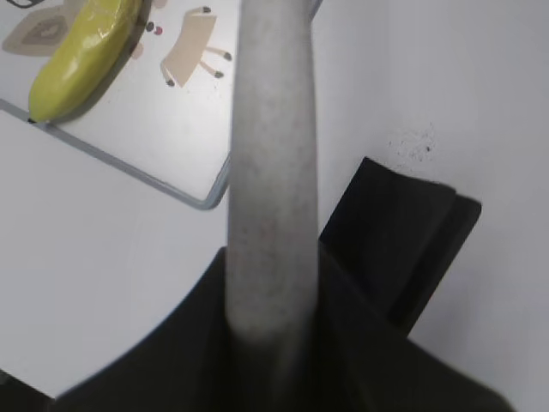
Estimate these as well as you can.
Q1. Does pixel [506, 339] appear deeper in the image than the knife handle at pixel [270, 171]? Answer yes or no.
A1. yes

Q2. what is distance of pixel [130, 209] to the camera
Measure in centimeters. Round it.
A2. Around 35 centimeters.

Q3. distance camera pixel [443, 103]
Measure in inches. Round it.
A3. It's 13 inches away.

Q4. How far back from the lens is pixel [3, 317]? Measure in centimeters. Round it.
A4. I'd estimate 37 centimeters.

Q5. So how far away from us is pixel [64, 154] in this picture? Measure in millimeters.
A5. The depth is 347 millimeters.

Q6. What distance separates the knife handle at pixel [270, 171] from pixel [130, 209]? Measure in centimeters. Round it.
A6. Close to 29 centimeters.

